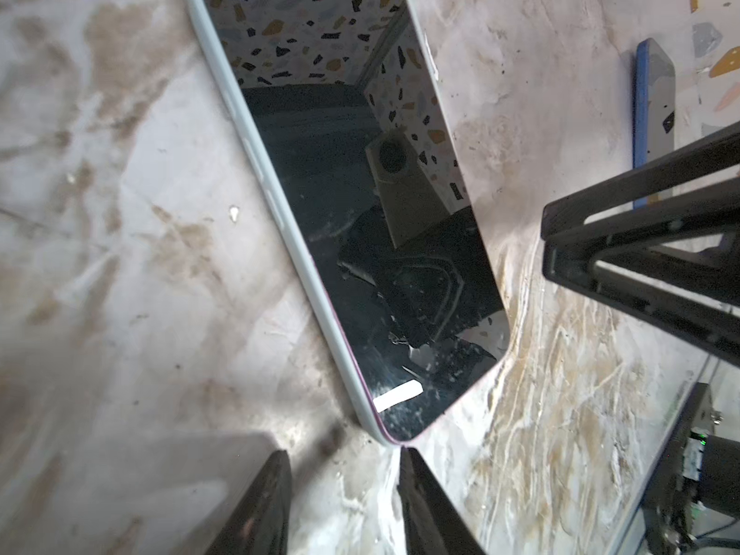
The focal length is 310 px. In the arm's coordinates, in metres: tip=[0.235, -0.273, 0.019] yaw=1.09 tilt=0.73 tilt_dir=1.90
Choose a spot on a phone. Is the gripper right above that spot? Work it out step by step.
Phone: at (324, 68)
Where the gripper would land: (321, 455)
Error right in the image ≈ -0.005 m
Error up in the image ≈ 0.117 m
Image right, in the arm's axes = (cos(yaw), sin(yaw)) = (cos(1.09), sin(1.09)) = (0.462, 0.887)
Image up, in the arm's axes = (-sin(yaw), cos(yaw)) = (-0.887, 0.462)
Move = error right × image right + error up × image up = -0.005 × (0.462, 0.887) + 0.117 × (-0.887, 0.462) = (-0.106, 0.050) m
New position = tip + move = (0.235, -0.273) + (-0.106, 0.050) = (0.129, -0.223) m
Length of the move = √((-0.106)² + 0.050²) = 0.117 m
Lined up (within 0.02 m)? 0.117 ≥ 0.02, so no
